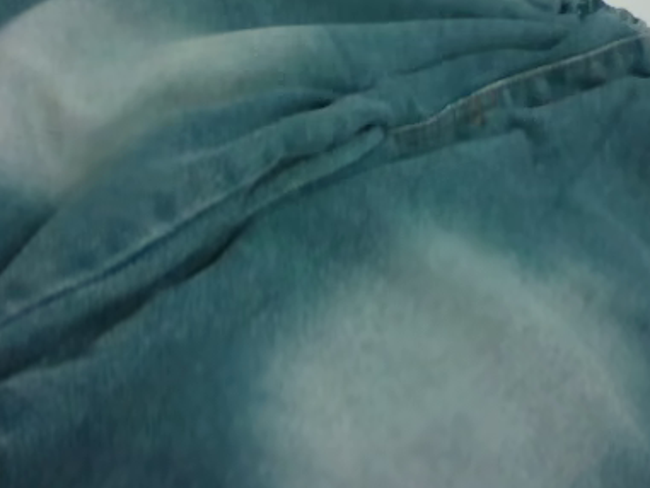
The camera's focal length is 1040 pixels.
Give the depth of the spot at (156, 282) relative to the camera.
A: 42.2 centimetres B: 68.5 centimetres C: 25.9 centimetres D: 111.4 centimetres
C: 25.9 centimetres
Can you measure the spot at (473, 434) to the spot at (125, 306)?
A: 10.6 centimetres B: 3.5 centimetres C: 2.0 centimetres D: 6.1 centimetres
A: 10.6 centimetres
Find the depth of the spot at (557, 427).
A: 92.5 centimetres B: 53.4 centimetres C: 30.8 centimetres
C: 30.8 centimetres
